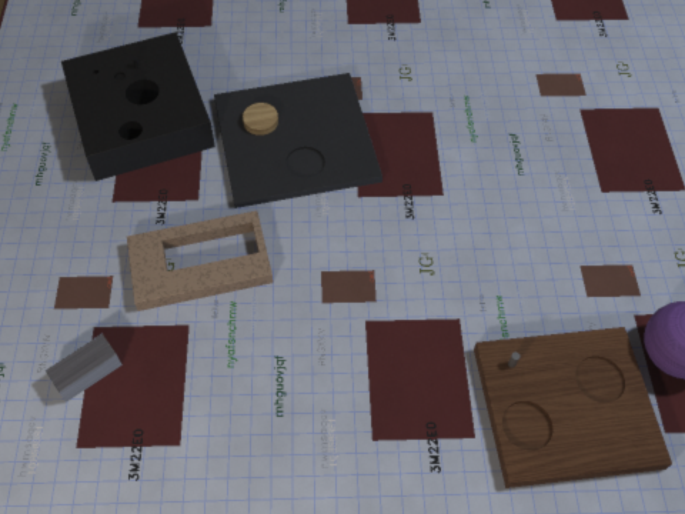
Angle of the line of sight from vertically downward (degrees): 30°
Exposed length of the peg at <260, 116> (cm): 0.9 centimetres
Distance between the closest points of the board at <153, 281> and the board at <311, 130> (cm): 1.8 centimetres
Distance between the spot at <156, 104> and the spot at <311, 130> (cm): 16.4 centimetres
